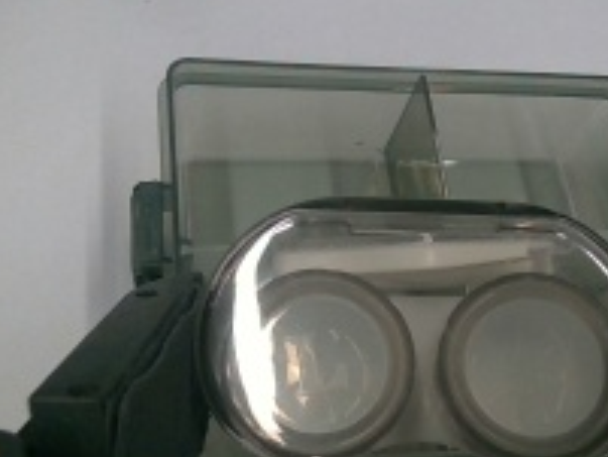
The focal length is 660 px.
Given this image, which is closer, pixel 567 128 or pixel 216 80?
pixel 216 80

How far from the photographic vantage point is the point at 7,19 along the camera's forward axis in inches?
8.27

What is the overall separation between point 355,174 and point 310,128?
2.5 cm

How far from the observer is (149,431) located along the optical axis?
0.237ft

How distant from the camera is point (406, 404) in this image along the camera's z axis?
0.246 feet

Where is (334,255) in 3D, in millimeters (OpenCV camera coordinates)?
(4, 4, 86)

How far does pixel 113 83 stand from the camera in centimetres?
20.6

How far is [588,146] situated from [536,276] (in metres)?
0.142

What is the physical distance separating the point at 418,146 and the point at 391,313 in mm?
102

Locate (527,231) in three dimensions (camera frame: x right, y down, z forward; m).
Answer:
(0.029, 0.000, 0.083)

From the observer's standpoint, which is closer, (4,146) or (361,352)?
(361,352)

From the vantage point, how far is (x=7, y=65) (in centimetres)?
20.3

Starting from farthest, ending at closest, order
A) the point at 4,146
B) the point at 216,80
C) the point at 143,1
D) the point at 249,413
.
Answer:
the point at 143,1 → the point at 4,146 → the point at 216,80 → the point at 249,413

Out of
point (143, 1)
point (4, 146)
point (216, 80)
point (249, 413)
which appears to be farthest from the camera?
point (143, 1)

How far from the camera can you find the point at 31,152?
0.192 metres

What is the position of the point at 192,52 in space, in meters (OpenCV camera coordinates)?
(-0.035, -0.055, 0.216)

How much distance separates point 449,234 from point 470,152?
0.421ft

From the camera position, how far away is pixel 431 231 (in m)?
0.086

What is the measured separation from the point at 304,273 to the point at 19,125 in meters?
0.142

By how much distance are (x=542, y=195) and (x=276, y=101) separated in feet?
0.314

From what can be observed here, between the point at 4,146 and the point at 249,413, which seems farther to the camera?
the point at 4,146

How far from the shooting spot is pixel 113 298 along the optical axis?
6.97 inches

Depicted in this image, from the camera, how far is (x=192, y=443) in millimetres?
84
